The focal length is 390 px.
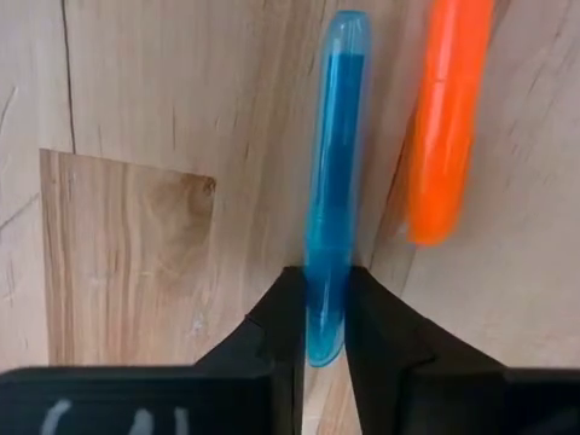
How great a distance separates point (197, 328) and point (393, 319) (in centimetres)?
6.3

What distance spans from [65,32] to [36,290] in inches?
2.73

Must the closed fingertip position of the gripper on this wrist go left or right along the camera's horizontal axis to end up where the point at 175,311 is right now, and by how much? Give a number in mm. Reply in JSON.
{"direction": "left", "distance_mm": 44}

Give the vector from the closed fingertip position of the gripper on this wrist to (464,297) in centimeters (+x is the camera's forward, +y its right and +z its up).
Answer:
(0.4, 4.0, -0.3)

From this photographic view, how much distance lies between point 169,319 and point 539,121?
111mm

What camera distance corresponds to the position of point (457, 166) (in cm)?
9.1

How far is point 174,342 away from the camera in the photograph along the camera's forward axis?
0.12 metres

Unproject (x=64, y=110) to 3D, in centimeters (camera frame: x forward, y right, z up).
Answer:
(9.1, -5.2, 2.5)

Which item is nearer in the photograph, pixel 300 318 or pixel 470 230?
pixel 300 318

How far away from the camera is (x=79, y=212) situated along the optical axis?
101 millimetres

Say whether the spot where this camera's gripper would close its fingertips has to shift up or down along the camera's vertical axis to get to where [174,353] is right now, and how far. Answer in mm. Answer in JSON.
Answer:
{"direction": "down", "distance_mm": 21}

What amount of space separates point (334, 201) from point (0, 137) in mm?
81

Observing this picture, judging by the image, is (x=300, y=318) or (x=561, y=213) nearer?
(x=300, y=318)

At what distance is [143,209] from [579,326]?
0.439 ft

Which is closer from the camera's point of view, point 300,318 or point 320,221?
point 300,318

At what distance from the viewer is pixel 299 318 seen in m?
0.08

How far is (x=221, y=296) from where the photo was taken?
0.11 metres

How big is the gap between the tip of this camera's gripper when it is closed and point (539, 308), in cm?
6.5

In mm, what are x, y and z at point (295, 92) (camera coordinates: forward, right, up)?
(90, 1, 29)

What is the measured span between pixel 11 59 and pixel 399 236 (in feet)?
0.33

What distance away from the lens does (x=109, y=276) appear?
10.8 cm

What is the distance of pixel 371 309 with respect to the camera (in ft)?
0.26

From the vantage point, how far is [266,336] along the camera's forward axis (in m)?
0.07

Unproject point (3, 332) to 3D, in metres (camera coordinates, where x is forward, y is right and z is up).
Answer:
(0.115, -0.085, -0.034)

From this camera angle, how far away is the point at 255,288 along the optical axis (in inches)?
4.35
